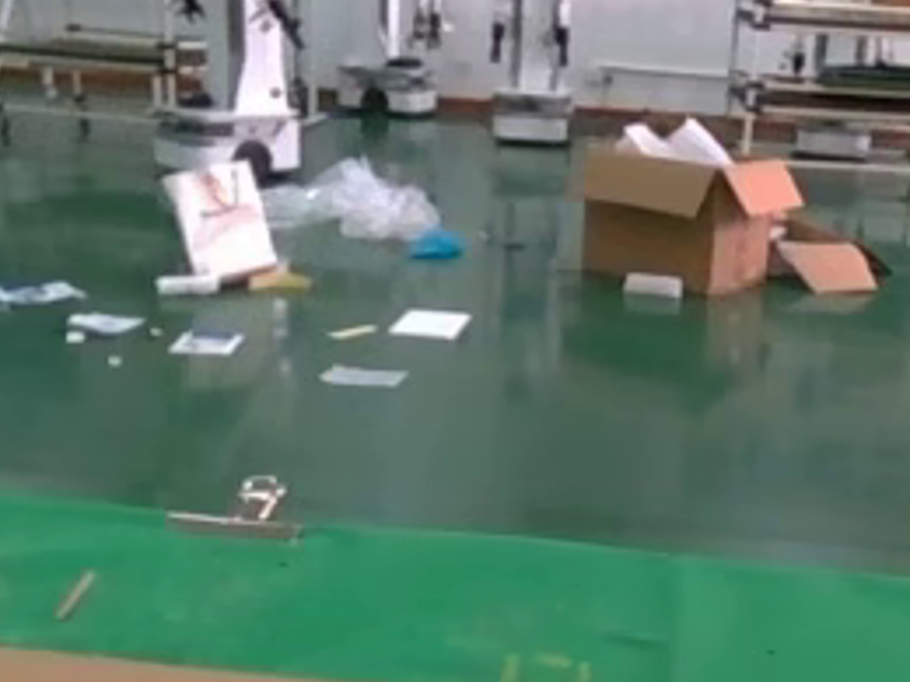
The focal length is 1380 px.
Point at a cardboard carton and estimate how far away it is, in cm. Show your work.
Pixel: (687, 222)
Edge pixels: (586, 214), (767, 230)
Size in the image = √((767 − 586)² + (230 − 214)²) = 182 px
Actual size ≈ 56.7 cm
Distance from the camera = focal length × actual size ÷ size in the image = 1380 × 56.7 ÷ 182 = 429.9 cm
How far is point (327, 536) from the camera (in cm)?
75.5
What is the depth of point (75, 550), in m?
0.72
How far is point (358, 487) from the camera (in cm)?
285.5
